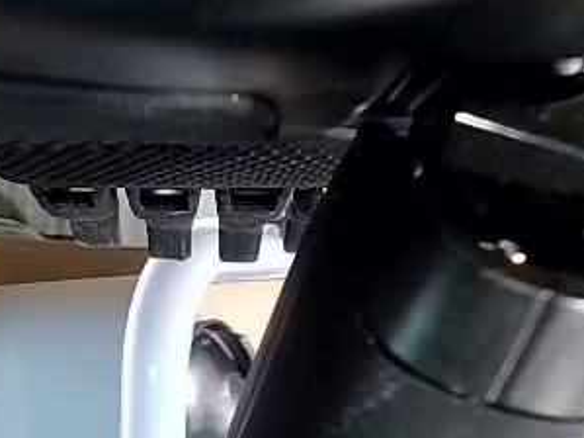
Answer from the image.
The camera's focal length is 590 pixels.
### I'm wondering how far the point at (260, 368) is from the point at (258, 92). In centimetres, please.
3.6

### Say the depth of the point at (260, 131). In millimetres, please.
67

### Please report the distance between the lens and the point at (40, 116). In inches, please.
2.5

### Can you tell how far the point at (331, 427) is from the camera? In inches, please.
2.7

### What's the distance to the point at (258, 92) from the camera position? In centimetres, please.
6.3

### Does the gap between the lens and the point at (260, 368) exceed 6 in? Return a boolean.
false

